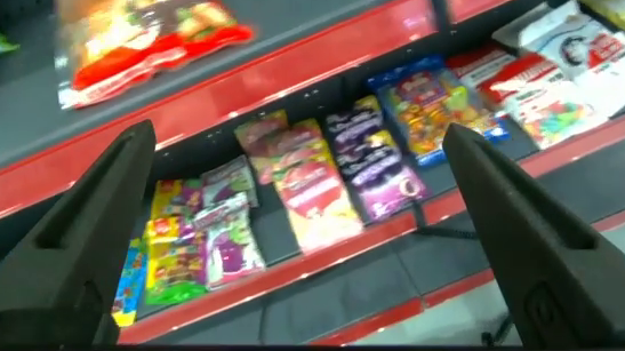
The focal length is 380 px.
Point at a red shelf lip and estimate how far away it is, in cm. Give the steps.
Position in the image: (397, 23)
Opposite edges: (159, 102), (175, 141)
Size in the image = √((175 − 159)² + (141 − 102)²) = 42 px
Real size ≈ 3.7 cm
Depth = focal length × real size ÷ size in the image = 380 × 3.7 ÷ 42 = 33.5 cm
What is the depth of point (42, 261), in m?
0.074
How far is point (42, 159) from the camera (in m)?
0.334
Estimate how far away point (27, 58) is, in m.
0.451
